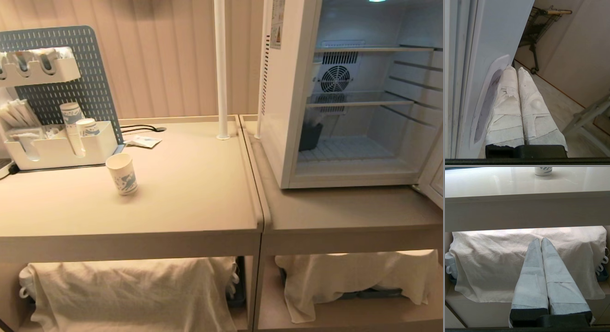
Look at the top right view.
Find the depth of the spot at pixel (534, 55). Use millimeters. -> 2025
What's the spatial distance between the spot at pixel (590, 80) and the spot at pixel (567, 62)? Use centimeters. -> 32.1
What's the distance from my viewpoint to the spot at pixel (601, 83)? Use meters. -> 1.747
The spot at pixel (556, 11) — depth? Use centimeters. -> 141.9
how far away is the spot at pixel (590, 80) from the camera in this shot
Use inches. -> 70.8
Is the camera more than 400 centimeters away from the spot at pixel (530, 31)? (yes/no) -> no
